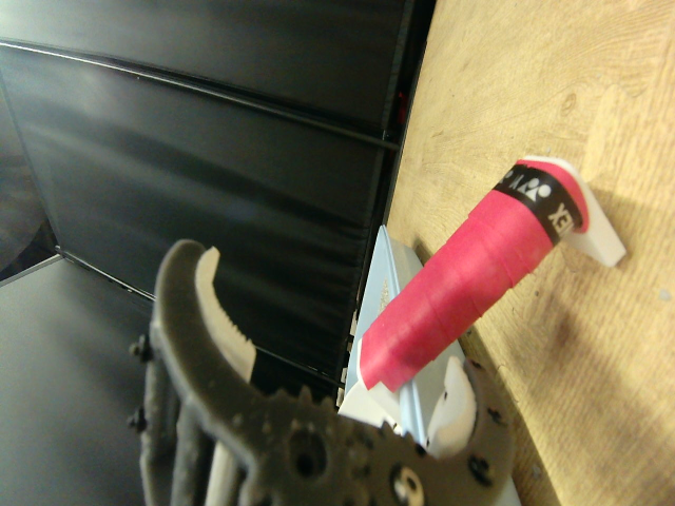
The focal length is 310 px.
Q: In this image, is point 383,46 over 200 cm away from the camera?
A: No
B: Yes
A: A
Q: Can you estimate how far point 97,149 is from point 372,34?
A: 77.6 cm
B: 294.9 cm
C: 575.0 cm
D: 151.2 cm
A: A
Q: What's the depth of point 97,149 in this frame?
A: 126.5 cm
B: 87.9 cm
C: 61.0 cm
A: B
Q: Work out whether point 372,34 or point 143,82 is the more distant one.
A: point 372,34
B: point 143,82
A: B
Q: distance from point 268,183 to point 383,46?
A: 38.9 cm
B: 20.3 cm
A: A
